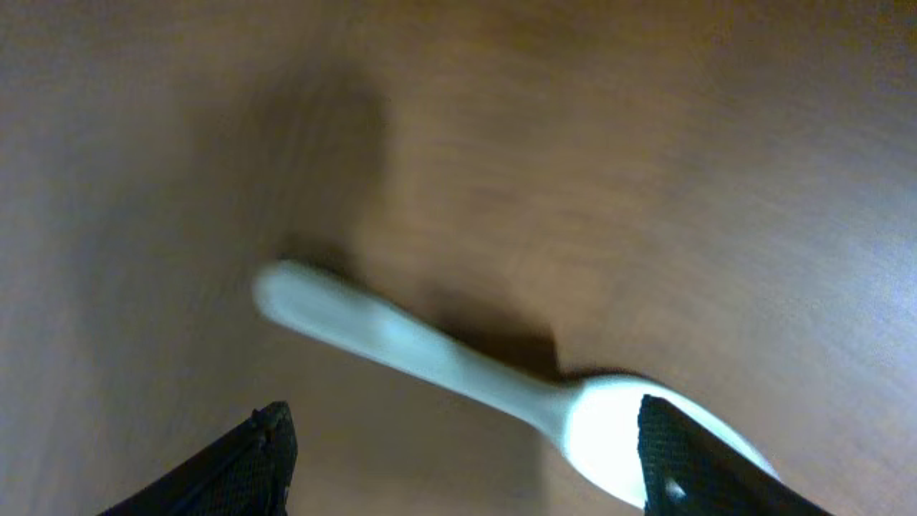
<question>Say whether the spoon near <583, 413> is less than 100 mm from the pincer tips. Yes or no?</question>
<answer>Yes</answer>
